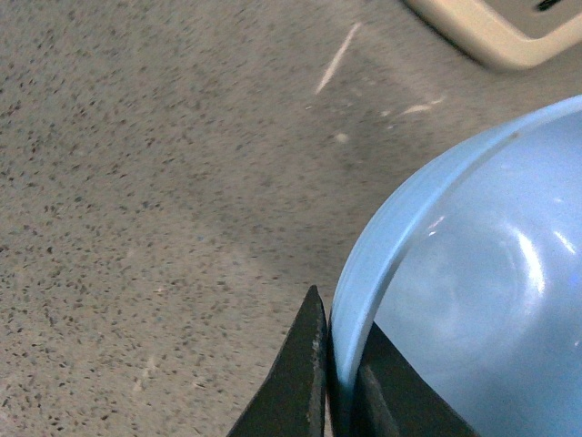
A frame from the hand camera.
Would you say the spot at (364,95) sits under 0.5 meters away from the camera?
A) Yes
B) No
A

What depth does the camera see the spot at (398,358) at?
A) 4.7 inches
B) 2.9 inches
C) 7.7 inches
B

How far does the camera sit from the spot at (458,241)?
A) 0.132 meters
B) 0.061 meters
A

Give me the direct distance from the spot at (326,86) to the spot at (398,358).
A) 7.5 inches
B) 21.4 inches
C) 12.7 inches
A

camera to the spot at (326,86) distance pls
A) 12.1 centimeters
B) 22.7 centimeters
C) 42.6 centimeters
B

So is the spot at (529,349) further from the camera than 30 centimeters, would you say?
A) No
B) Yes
A

